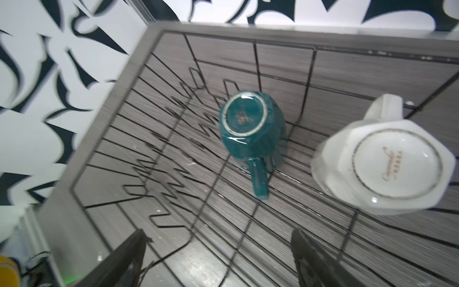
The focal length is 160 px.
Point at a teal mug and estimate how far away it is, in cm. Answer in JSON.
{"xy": [248, 129], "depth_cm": 16.1}
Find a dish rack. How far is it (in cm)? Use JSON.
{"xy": [174, 124], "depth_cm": 38.8}
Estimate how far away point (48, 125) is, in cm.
51.0
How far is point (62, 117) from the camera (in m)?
0.530
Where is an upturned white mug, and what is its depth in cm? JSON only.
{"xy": [382, 164], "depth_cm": 11.5}
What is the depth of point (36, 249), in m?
0.448
